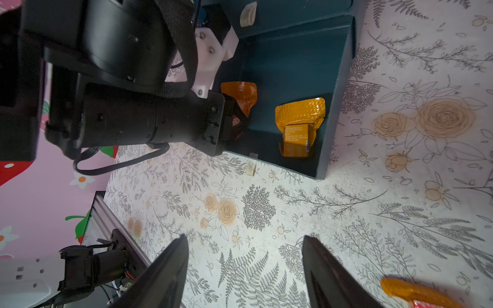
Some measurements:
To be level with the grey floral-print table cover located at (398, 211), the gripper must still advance 7 centimeters.
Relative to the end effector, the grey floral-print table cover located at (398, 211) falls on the right.
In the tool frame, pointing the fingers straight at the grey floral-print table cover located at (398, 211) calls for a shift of 16 centimeters right and 4 centimeters down.
